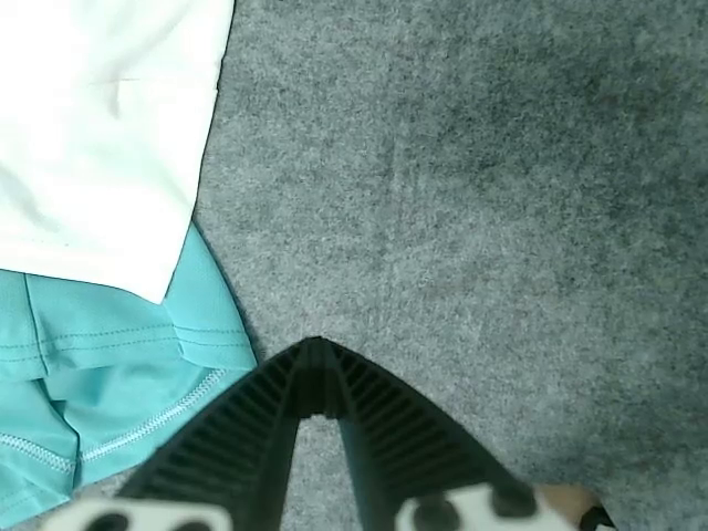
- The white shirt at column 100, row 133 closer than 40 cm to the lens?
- yes
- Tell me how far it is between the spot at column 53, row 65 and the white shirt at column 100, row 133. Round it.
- Approximately 3 cm.
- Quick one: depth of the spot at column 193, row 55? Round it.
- 21 cm, roughly.
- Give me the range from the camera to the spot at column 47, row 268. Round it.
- I'd say 22 cm.
